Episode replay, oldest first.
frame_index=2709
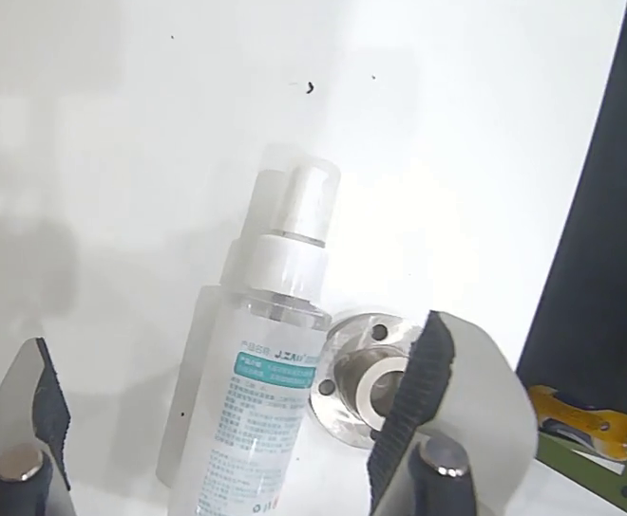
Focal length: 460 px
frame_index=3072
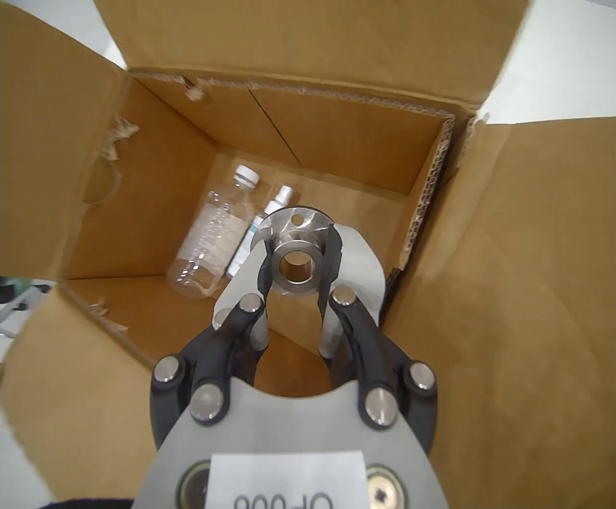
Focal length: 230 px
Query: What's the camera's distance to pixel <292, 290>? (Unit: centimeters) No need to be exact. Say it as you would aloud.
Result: fourteen centimetres
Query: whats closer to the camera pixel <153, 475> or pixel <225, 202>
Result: pixel <153, 475>
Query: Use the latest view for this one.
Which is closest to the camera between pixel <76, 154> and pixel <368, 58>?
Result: pixel <368, 58>
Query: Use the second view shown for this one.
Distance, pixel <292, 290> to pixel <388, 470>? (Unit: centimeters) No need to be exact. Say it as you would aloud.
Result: ten centimetres
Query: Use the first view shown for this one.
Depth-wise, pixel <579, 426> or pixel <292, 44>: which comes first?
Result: pixel <292, 44>
